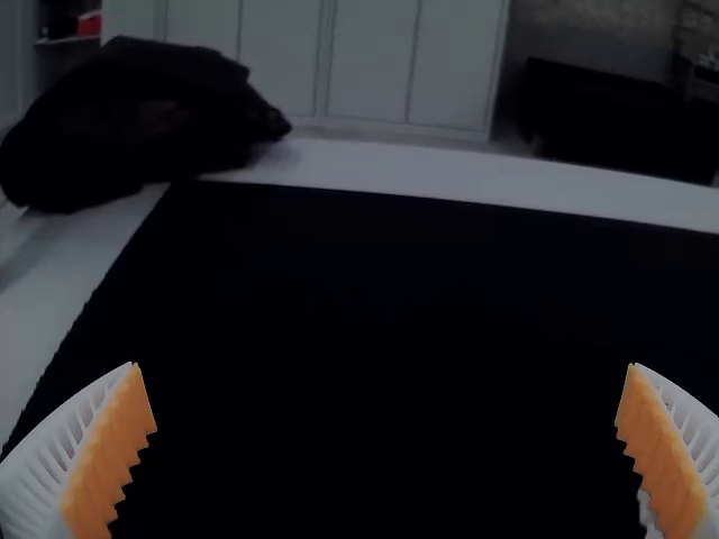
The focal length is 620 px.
- From where this photo was taken, how far away is point [639, 67], in cm? Write numbers in words.
- three hundred seventy-nine centimetres
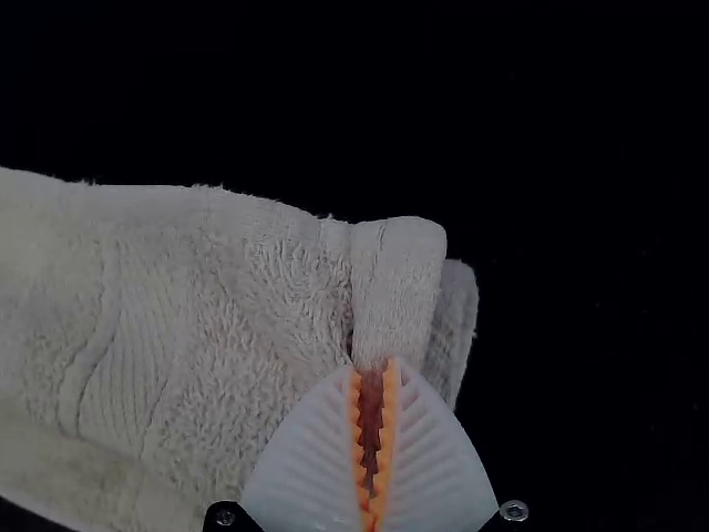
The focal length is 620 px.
- From where this photo was taken, how far away is point [93, 384], in cm? Write numbers in words.
- fifteen centimetres
